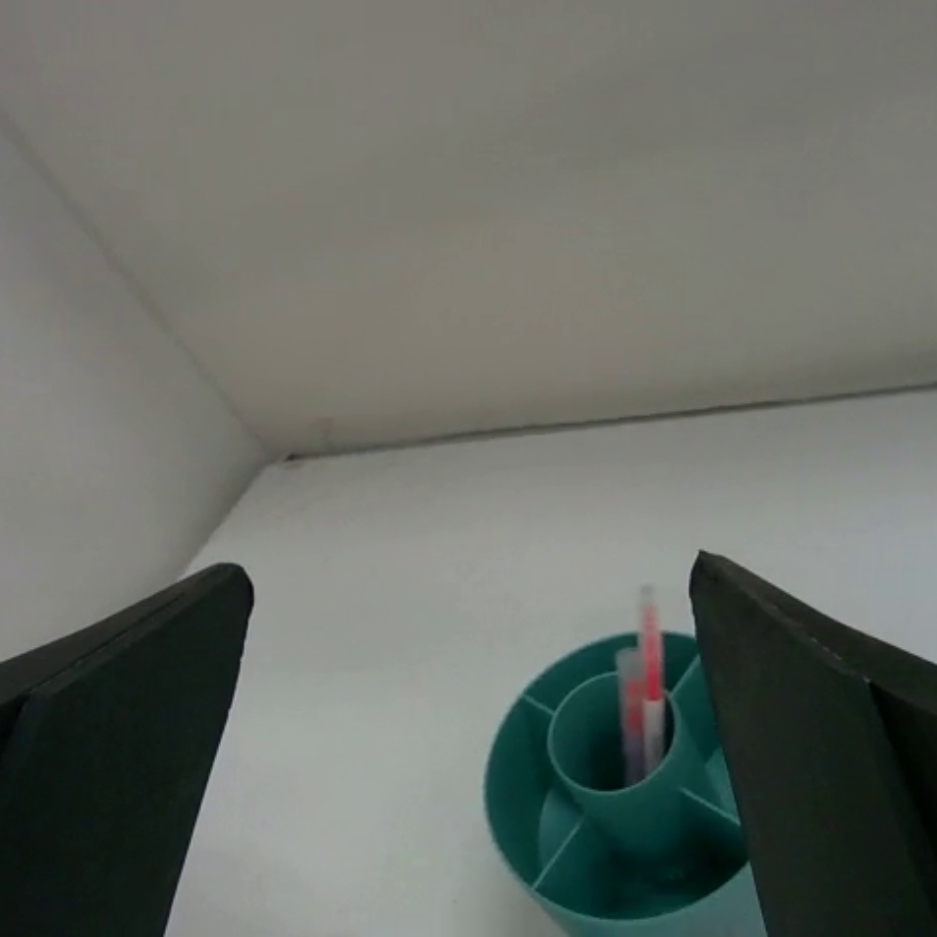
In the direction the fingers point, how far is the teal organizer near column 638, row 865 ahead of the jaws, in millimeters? 12
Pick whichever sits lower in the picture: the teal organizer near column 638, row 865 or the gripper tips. the teal organizer near column 638, row 865
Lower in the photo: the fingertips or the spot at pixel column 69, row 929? the spot at pixel column 69, row 929
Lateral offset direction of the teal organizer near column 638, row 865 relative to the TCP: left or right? right
